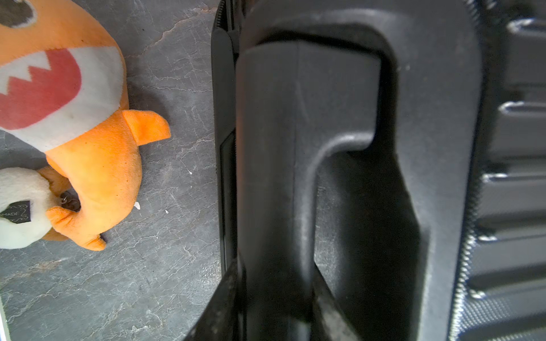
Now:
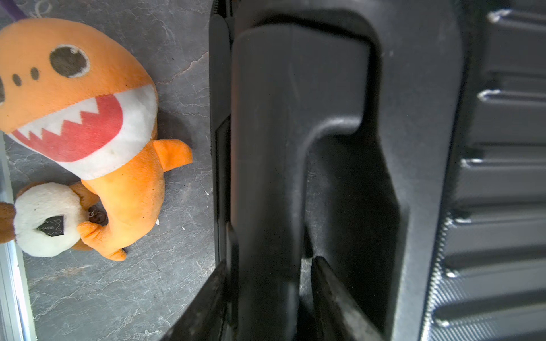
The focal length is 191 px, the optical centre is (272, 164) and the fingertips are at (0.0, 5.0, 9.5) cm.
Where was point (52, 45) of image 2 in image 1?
out of view
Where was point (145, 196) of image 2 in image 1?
[116, 170]
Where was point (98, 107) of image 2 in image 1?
[49, 63]
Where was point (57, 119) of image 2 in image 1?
[1, 75]
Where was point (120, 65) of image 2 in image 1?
[74, 19]
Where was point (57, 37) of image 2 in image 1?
out of view
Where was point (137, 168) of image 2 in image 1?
[103, 137]
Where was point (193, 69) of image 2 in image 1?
[166, 39]
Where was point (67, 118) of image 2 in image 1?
[13, 74]
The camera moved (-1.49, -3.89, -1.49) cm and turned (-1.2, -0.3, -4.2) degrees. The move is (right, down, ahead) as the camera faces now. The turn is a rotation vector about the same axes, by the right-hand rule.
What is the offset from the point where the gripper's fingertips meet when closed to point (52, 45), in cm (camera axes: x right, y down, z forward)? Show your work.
In image 1: out of view, so can't triangulate
Depth ≈ 13.4 cm
Right of the camera ≈ -15.5 cm
Down from the camera ≈ -7.9 cm
From the fingertips = (right, down, depth) - fingertips = (-15.5, -7.9, 13.4) - (0.0, 5.0, 9.5) = (-15.5, -12.9, 3.9) cm
Between the fingers? no
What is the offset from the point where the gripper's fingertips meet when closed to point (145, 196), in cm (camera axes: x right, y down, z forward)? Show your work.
In image 1: (116, 170)
Lens distortion: small
Corrected for the turn = (116, 170) rotated by (1.2, 0.3, 4.2) degrees = (118, 155)
Disparity in y = 155 - 196 = -41 px
Pixels from centre = 155 - 164 = -9 px
Depth = (focal length · move down - pixels from centre · move ahead) / disparity = (191 · (-3.89) - (-9) · (-1.49)) / (-41) = (-742.99 - 13.41) / (-41) = -756.4 / (-41) = 18.4 cm
Right of the camera ≈ -12.2 cm
Down from the camera ≈ 2.9 cm
From the fingertips = (right, down, depth) - fingertips = (-12.2, 2.9, 18.4) - (0.0, 5.0, 9.5) = (-12.2, -2.1, 8.9) cm
Between the fingers? no
